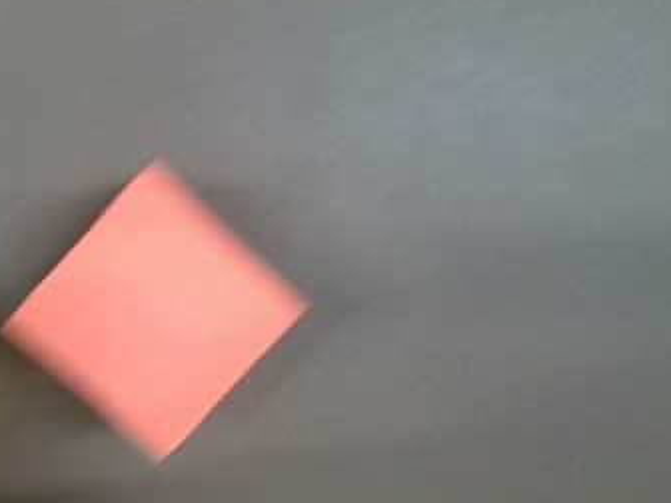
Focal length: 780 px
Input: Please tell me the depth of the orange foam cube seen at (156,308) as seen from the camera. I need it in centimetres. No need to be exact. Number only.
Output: 22
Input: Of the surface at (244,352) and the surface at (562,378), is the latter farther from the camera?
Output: yep
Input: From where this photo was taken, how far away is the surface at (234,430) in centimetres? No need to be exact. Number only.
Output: 28
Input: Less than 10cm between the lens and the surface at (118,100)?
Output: nope
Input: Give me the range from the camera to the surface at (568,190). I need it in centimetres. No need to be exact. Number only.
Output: 31
